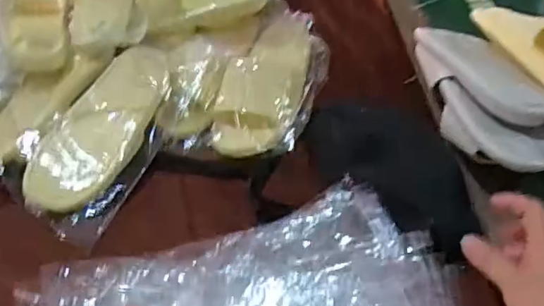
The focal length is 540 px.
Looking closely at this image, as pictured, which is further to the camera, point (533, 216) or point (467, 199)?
point (467, 199)

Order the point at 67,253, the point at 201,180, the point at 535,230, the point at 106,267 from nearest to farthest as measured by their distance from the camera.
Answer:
the point at 535,230 → the point at 106,267 → the point at 67,253 → the point at 201,180

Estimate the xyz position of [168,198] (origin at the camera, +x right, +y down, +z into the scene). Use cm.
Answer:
(-13.4, 5.9, 69.5)

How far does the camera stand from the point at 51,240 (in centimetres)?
64.5

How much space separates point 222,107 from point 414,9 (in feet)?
1.282

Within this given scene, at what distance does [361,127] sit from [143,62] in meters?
0.315

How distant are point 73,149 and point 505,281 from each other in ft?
1.705

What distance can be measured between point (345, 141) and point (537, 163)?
0.714ft

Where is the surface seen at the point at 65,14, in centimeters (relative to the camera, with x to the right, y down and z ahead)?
(-32.0, -21.4, 83.4)

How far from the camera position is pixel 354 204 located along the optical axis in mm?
608

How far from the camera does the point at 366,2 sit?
0.939 metres

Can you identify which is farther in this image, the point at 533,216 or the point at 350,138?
the point at 350,138

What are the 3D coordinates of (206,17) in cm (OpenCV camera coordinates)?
(-10.0, -20.5, 82.0)

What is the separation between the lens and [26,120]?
71.1 cm

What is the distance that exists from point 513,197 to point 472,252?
6.4 cm

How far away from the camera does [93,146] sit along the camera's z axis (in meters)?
0.693

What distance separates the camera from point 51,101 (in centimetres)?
71.6

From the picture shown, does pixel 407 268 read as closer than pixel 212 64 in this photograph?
Yes

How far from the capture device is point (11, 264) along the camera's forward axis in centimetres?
63.3

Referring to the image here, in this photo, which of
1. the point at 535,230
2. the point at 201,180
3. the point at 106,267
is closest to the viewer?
the point at 535,230

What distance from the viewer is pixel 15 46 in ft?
2.348

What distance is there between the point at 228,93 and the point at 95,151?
0.194 m

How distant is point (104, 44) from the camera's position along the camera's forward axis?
75.7cm
